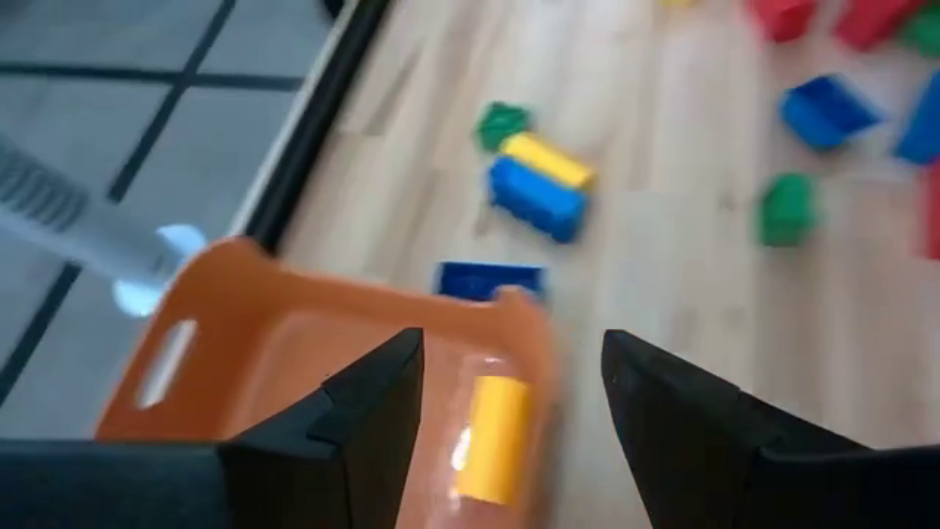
fingertip line-up move for the yellow cylinder @ (491, 472): 0 inches left, then 5 inches down
the blue block @ (547, 204) side relative to gripper (left/right): Right
the blue block @ (547, 204) ahead of fingertips along the gripper's pointing direction: 7 inches
forward gripper travel left to the green block @ (507, 119): 10 inches
